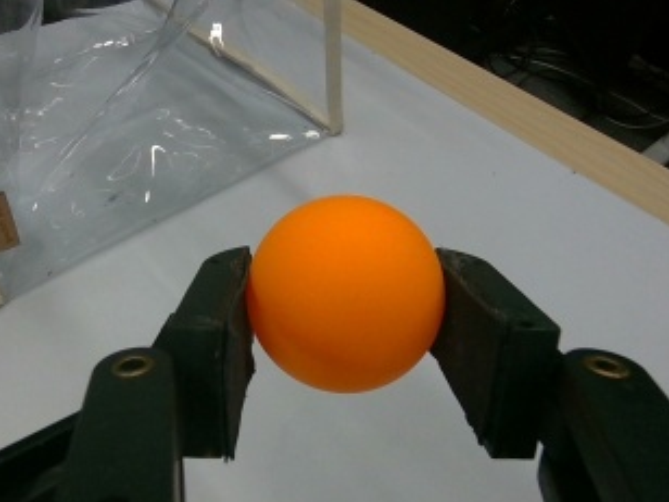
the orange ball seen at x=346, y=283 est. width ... 0.036 meters
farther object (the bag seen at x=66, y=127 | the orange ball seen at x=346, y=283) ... the bag
